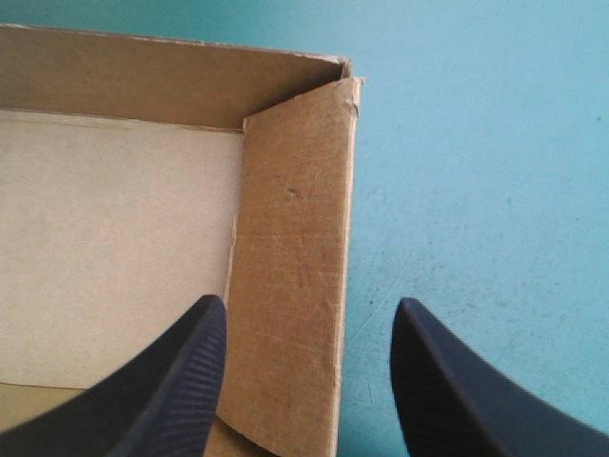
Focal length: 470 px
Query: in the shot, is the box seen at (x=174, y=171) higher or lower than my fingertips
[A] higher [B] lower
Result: [A] higher
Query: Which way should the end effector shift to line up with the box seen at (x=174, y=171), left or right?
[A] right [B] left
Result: [B] left
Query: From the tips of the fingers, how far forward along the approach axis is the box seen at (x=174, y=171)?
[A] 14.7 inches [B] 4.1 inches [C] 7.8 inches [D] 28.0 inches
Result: [C] 7.8 inches
